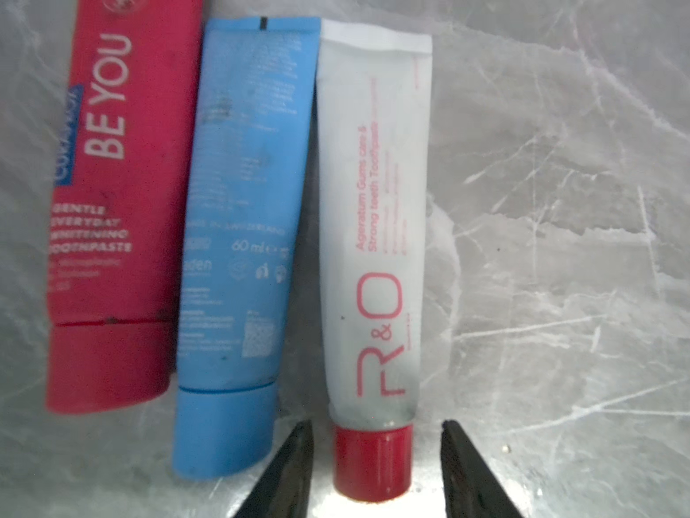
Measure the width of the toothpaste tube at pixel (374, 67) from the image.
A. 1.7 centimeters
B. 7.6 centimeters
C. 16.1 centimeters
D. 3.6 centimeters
D
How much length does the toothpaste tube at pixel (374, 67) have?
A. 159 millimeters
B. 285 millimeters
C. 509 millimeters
A
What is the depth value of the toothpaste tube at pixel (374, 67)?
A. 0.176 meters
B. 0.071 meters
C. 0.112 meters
C
